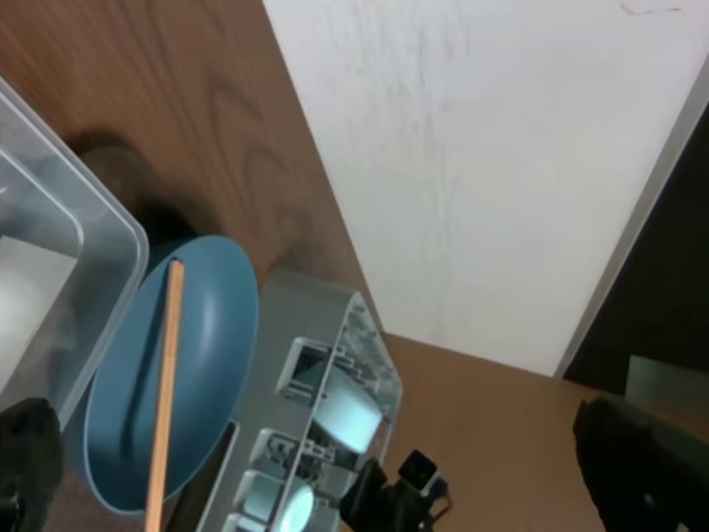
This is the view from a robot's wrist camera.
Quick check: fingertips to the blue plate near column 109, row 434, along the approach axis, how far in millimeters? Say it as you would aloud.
two hundred twenty-six millimetres

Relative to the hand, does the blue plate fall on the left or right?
left

